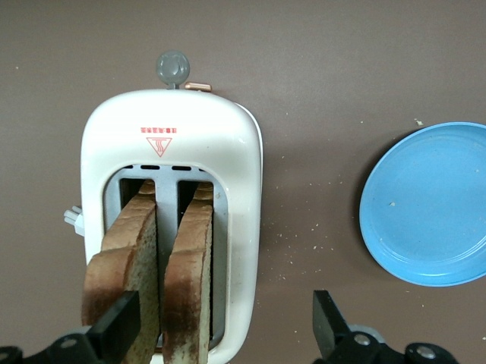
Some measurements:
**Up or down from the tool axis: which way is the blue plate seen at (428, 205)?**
Up

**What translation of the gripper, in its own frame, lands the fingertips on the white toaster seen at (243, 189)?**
9 mm right; 56 mm up; 43 mm forward

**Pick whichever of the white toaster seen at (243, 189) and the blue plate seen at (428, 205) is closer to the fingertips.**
The white toaster

